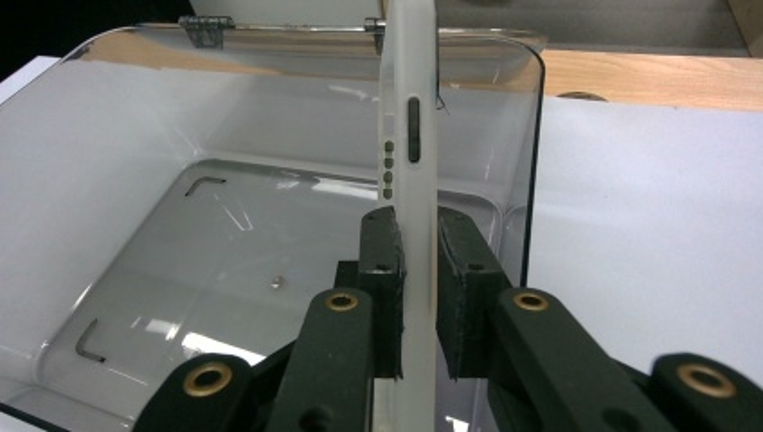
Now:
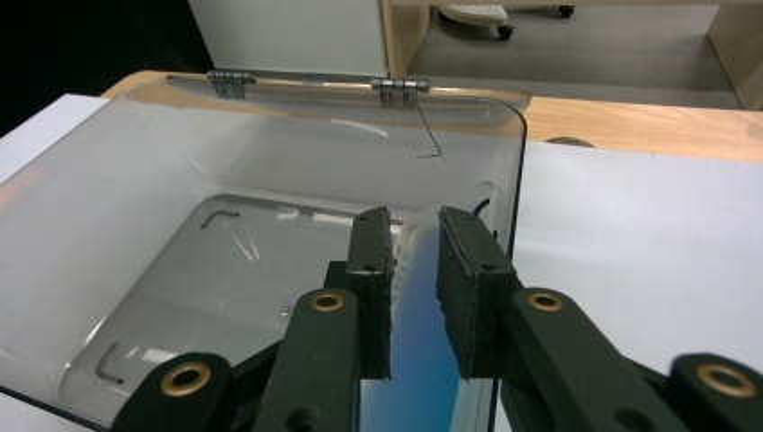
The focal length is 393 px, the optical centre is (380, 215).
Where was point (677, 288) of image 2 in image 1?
[702, 252]
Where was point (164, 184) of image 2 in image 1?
[142, 148]
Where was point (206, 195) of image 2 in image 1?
[189, 160]
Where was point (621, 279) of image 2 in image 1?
[640, 243]
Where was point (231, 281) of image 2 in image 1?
[218, 252]
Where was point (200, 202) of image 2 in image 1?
[184, 168]
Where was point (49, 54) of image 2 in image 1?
[25, 18]
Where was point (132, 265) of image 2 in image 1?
[111, 236]
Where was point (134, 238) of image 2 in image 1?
[111, 207]
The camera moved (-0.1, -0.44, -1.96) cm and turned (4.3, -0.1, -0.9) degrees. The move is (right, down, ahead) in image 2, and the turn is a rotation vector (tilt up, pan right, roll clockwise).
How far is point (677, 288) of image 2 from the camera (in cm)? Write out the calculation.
Match in image 1: (702, 252)
Lens distortion: small
Corrected for the turn = (702, 252) rotated by (-4.3, 0.1, 0.9) degrees = (706, 287)
Disparity in x = 706 - 677 = 29 px
Pixels from centre = 706 - 380 = 326 px
Depth = (focal length * move right - pixels from centre * move ahead) / disparity = (393 * (-0.1) - 326 * (-1.96)) / 29 = (-39.3 - (-638.96)) / 29 = 599.66 / 29 = 20.7 cm
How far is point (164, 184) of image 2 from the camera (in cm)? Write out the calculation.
Match in image 1: (142, 148)
Lens distortion: small
Corrected for the turn = (142, 148) rotated by (-4.3, 0.1, 0.9) degrees = (146, 174)
Disparity in x = 146 - 164 = -18 px
Pixels from centre = 146 - 380 = -234 px
Depth = (focal length * move right - pixels from centre * move ahead) / disparity = (393 * (-0.1) - (-234) * (-1.96)) / (-18) = (-39.3 - 458.64) / (-18) = -497.94 / (-18) = 27.7 cm
